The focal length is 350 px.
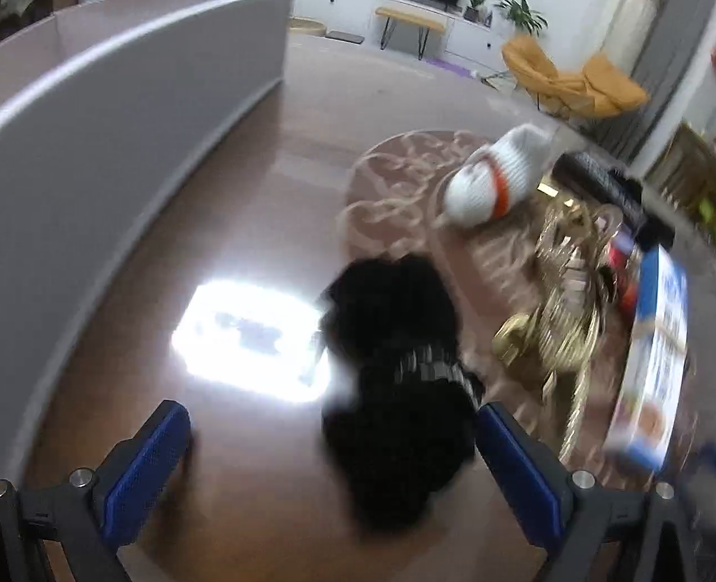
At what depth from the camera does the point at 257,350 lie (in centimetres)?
13.5

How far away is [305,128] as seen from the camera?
23.7cm

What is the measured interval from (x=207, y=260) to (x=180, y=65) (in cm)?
10.4

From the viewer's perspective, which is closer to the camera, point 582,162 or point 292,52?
point 582,162

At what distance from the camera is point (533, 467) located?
0.071 meters

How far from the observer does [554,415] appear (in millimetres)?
147

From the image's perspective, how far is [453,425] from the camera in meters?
0.105

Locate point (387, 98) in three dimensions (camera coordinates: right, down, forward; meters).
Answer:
(0.032, -0.187, 0.299)

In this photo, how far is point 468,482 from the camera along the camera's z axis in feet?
0.398

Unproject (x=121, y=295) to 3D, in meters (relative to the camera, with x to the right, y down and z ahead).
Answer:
(-0.109, 0.001, 0.133)

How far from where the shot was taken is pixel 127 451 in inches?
2.74

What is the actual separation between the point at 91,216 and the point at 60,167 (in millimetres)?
31

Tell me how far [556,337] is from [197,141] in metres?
0.228

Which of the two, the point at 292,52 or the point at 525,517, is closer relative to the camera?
the point at 525,517

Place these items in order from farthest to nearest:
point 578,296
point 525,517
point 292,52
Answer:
point 292,52 → point 578,296 → point 525,517

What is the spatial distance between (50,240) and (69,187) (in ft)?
0.071

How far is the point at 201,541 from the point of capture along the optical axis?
0.288ft

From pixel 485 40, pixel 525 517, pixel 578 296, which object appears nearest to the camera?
pixel 525 517

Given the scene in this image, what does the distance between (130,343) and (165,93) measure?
12.0cm

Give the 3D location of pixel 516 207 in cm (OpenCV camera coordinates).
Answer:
(12.1, -6.4, 23.8)

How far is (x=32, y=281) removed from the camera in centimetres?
8.5

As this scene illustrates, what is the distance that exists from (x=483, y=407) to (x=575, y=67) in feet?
10.457

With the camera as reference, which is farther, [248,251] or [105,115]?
[248,251]
